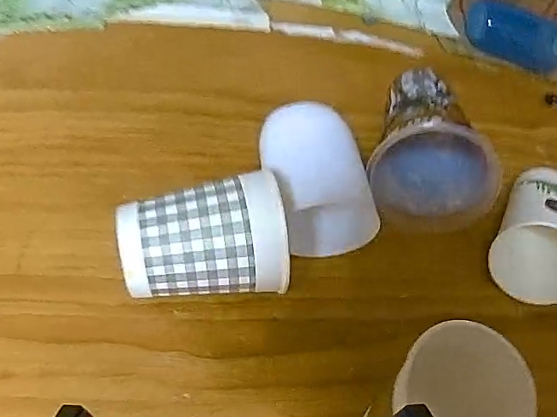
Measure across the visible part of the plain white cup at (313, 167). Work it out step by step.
True span ≈ 10.1 cm
Edges: (291, 104), (343, 253)
Apparent span = √((343 - 291)² + (253 - 104)²) = 158 px
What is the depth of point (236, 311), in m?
0.306
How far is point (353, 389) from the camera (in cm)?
29.2
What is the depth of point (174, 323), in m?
0.297
